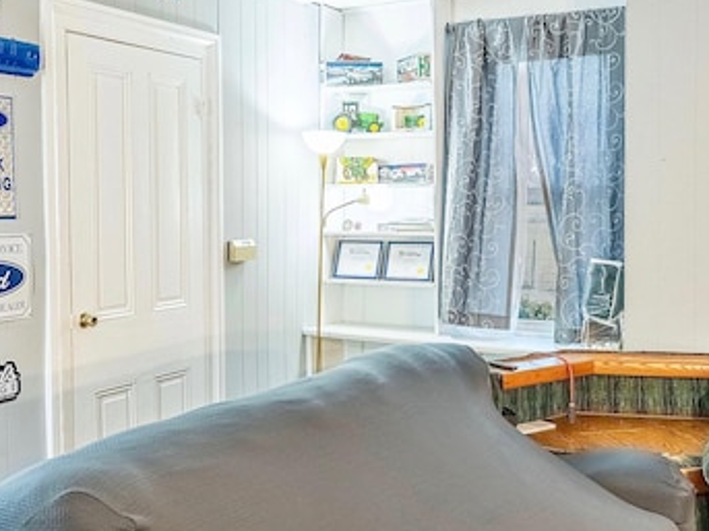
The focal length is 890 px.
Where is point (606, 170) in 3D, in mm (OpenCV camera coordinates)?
(1158, -440, 4115)

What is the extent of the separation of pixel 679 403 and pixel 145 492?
280 cm

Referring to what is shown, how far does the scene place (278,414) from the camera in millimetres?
1669

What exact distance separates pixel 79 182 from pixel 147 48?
686 mm

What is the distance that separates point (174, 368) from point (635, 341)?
2020 millimetres

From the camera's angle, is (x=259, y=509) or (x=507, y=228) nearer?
(x=259, y=509)

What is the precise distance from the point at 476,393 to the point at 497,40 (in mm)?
2531

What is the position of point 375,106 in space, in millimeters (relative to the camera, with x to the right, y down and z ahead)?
(109, -861, 4758)

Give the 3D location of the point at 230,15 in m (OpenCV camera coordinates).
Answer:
(-0.59, -1.18, 4.11)

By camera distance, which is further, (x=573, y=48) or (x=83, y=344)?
(x=573, y=48)

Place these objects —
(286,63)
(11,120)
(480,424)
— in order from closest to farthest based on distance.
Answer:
(480,424) → (11,120) → (286,63)

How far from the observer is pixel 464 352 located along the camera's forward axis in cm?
240

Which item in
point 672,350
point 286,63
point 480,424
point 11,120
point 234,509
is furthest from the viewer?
point 286,63

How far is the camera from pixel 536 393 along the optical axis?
3.48 meters

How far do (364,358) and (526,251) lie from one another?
2.35m

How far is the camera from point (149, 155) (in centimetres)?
370

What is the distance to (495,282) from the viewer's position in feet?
14.3

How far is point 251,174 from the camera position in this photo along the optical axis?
4.32 meters

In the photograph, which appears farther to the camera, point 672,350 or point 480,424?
point 672,350

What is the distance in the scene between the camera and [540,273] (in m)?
4.32

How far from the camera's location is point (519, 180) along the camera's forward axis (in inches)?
169

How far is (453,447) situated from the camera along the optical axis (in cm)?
195

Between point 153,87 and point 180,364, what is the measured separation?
121 cm
